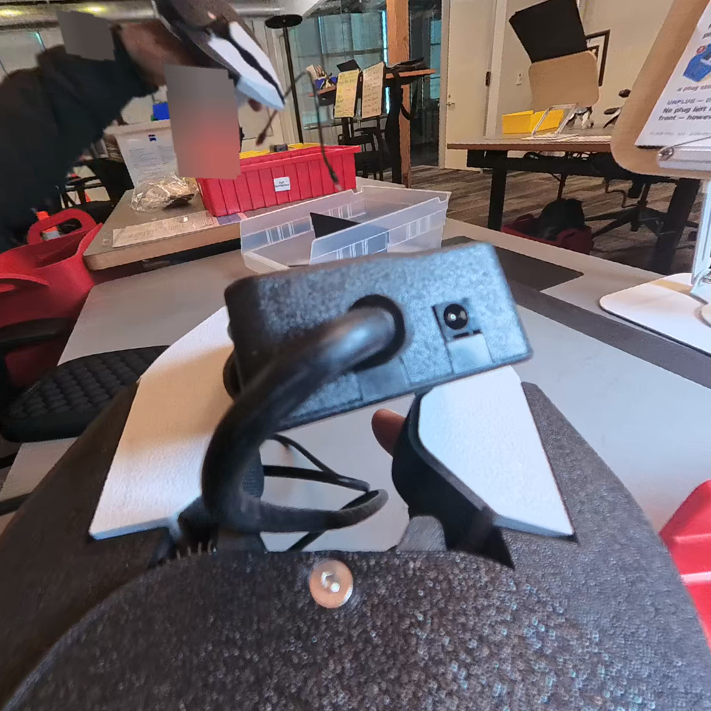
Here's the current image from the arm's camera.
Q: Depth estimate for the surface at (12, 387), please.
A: Depth: 684mm.
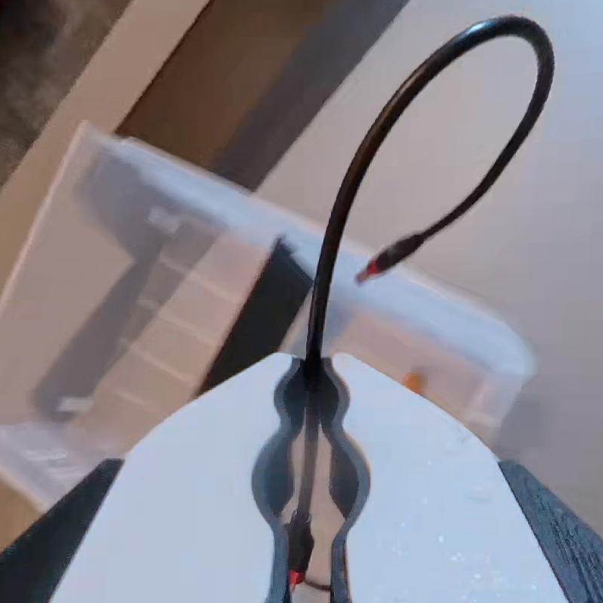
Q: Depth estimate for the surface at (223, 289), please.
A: Depth: 450mm.
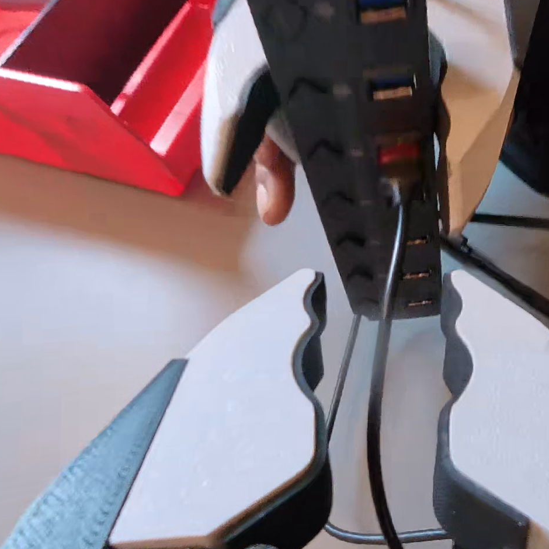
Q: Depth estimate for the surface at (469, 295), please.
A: Depth: 105mm.
